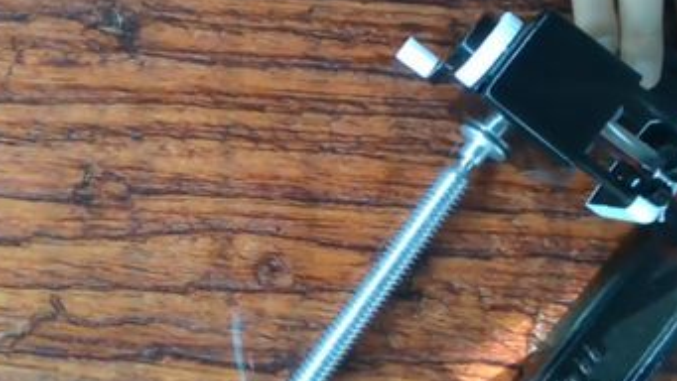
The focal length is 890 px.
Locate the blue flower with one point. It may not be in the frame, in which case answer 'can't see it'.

can't see it

Point to a long silver screw rod, then give the depth in cm. It may not be in the frame, in which case answer 'can't see it'.

<372, 292>, 39 centimeters

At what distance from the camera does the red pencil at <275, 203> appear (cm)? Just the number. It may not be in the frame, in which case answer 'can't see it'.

can't see it

